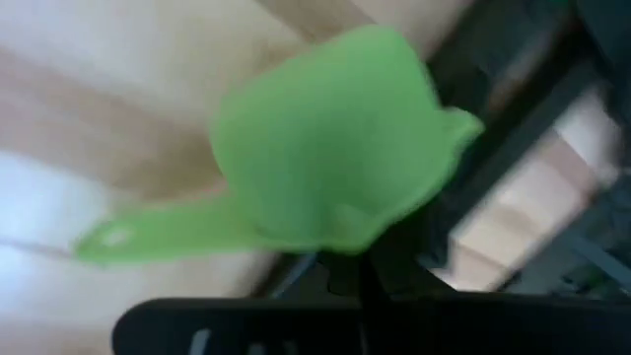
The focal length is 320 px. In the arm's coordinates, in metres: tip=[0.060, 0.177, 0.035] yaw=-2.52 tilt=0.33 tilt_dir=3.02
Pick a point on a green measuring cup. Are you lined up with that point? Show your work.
Green measuring cup: pixel (325, 177)
Going straight down, the gripper lands at: (317, 164)
Offset right in the image ≈ -0.009 m (measured parallel to the ground, though from here the point appears right of the landing spot)
Offset up in the image ≈ 0.024 m (measured parallel to the ground, though from here the point appears below the landing spot)
Image right, in the arm's axes = (cos(yaw), sin(yaw)) = (cos(-2.52), sin(-2.52)) = (-0.813, -0.582)
Image up, in the arm's axes = (-sin(yaw), cos(yaw)) = (0.582, -0.813)
Move = offset right × image right + offset up × image up = -0.009 × (-0.813, -0.582) + 0.024 × (0.582, -0.813) = (0.021, -0.014) m
Target = tip + move = (0.060, 0.177) + (0.021, -0.014) = (0.081, 0.163) m
Length of the move = √(0.021² + (-0.014)²) = 0.025 m
Lined up (within 0.02 m)? 0.025 ≥ 0.02, so no
